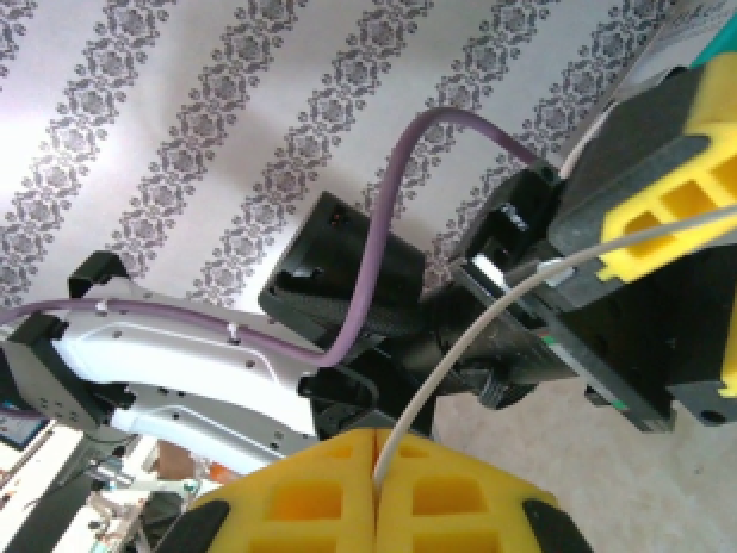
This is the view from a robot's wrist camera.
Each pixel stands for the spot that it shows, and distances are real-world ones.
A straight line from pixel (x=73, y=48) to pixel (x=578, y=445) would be 74cm long.
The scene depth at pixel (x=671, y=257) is 11cm.
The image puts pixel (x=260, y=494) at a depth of 7cm.
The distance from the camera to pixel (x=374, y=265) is 18cm.
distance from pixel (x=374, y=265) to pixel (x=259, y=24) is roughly 54cm
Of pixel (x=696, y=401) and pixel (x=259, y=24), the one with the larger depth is pixel (x=259, y=24).
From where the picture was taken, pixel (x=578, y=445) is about 39cm away.
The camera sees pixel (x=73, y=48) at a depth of 58cm.
